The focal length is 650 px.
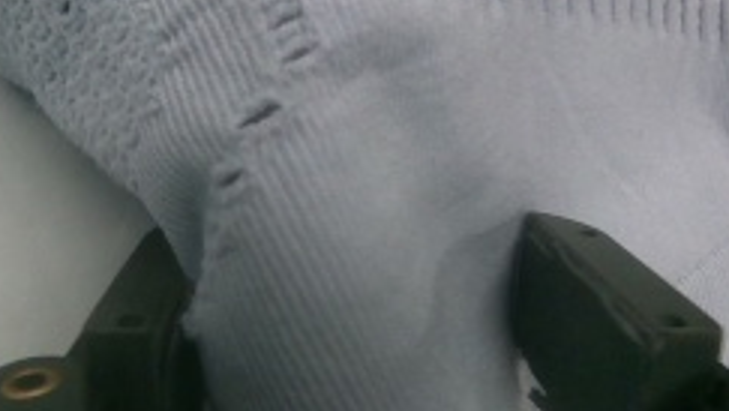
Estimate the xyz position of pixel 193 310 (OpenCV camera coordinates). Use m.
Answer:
(-0.020, 0.012, 0.074)

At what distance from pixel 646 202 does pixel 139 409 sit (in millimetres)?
115

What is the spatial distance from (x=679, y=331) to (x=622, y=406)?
0.41 inches

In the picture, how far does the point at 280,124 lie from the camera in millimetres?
71

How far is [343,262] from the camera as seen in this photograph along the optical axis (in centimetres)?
7.2

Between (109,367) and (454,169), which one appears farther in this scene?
(454,169)

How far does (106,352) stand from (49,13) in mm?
41

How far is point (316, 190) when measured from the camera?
72 millimetres

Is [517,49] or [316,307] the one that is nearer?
[316,307]

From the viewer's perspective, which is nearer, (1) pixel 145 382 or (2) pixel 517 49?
(1) pixel 145 382

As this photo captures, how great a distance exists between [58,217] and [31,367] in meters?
0.04

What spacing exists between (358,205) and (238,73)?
0.02 metres

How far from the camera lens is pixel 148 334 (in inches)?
2.56

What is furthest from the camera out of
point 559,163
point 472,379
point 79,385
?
point 559,163

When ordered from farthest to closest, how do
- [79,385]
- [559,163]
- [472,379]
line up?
1. [559,163]
2. [472,379]
3. [79,385]

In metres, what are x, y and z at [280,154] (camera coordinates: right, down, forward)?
(-0.009, -0.006, 0.071)

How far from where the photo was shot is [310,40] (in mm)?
73

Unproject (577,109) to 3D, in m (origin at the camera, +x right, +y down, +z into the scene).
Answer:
(0.037, -0.017, 0.120)

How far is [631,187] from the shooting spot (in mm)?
139

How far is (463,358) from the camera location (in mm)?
84

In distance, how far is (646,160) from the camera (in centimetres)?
14.3

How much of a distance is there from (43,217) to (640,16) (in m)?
0.12

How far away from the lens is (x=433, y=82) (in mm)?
84
